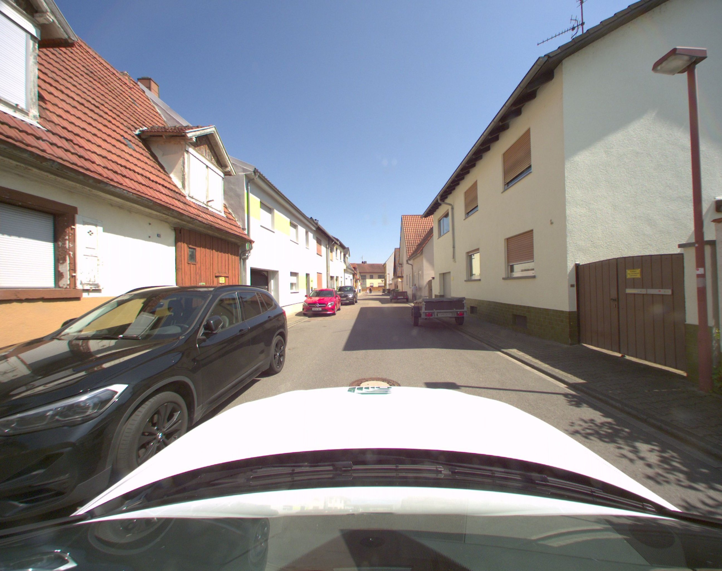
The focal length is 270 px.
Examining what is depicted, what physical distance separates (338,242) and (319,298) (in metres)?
15.8

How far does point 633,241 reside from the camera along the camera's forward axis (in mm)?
6085

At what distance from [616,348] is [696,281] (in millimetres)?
2018

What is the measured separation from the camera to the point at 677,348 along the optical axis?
13.1 ft

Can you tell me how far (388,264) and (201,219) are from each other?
65.4m

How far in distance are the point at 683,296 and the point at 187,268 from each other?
982cm

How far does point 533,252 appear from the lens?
285 inches

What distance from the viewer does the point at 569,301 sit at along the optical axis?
6075 millimetres

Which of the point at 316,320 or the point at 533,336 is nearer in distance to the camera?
the point at 533,336

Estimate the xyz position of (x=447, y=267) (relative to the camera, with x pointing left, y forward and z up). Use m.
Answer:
(-4.65, 15.39, 0.94)

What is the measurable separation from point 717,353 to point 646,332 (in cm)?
111

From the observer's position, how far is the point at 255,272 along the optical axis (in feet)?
42.4

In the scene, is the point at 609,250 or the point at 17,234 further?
the point at 609,250

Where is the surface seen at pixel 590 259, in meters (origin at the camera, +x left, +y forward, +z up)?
(-5.04, 6.08, 0.54)

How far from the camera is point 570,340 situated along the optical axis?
6.05 m

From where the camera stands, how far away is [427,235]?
24658 millimetres

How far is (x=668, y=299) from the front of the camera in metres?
4.18

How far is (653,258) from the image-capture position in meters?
4.36

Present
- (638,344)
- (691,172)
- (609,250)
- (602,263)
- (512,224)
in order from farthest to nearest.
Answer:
(512,224)
(609,250)
(602,263)
(638,344)
(691,172)

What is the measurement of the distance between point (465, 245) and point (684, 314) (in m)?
8.88

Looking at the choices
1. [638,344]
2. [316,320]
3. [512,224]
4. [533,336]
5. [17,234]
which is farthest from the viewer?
[316,320]

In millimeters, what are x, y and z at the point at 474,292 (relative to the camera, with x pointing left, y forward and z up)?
(-4619, 11506, -381)

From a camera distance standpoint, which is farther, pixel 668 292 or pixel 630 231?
pixel 630 231
